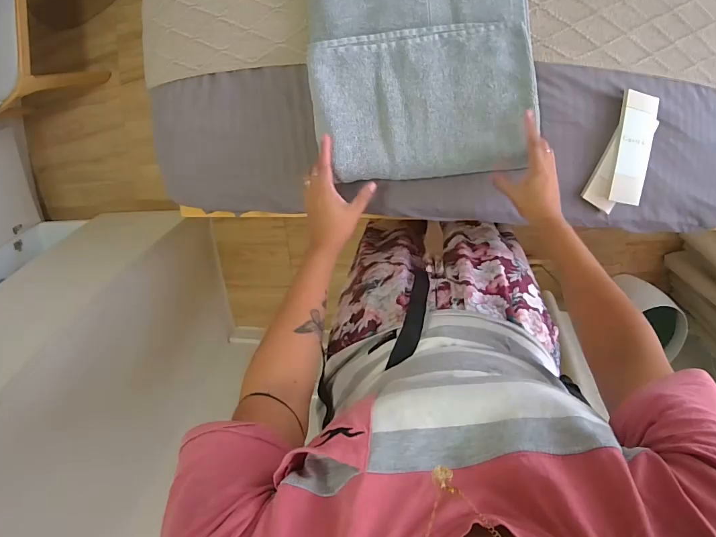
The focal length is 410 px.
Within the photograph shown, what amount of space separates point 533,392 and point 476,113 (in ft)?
1.331

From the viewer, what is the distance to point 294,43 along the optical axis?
54.5 cm

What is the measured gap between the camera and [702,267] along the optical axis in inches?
41.22

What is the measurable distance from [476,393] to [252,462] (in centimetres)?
16.3

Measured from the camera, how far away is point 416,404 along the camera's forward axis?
27.3cm

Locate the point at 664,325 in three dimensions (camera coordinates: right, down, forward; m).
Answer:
(0.976, 0.202, 1.053)

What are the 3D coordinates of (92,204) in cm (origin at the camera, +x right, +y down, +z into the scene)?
(-108.7, -24.0, 141.3)

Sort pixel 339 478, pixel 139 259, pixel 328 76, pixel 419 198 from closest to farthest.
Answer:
pixel 339 478
pixel 328 76
pixel 419 198
pixel 139 259

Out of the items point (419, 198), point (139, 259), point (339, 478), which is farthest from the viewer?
point (139, 259)

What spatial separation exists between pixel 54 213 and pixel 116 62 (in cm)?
70.8

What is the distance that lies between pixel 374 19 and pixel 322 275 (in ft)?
1.171

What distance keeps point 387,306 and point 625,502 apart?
454mm

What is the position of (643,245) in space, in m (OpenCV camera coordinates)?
(0.961, -0.065, 1.154)

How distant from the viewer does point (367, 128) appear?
0.545 metres

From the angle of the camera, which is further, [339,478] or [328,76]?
[328,76]

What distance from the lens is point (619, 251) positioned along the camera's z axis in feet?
3.984

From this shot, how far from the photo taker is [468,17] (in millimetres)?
484

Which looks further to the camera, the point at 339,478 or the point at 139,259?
the point at 139,259

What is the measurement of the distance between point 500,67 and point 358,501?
0.534 metres

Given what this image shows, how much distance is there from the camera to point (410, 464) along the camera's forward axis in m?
0.239

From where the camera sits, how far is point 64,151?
1301 mm

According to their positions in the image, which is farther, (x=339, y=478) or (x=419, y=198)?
(x=419, y=198)

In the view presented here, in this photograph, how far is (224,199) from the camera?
2.236 ft
